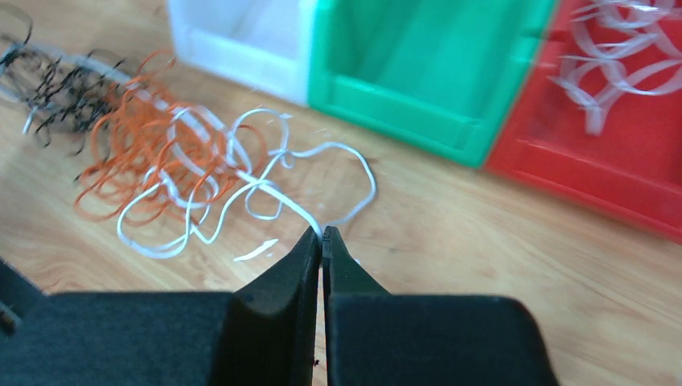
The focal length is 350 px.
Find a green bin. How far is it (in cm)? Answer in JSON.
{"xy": [420, 62], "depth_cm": 26.4}
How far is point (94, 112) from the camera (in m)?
0.306
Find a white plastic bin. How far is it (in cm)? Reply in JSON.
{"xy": [223, 28], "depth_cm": 29.1}
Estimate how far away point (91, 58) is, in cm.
33.0
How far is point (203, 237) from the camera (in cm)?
25.8
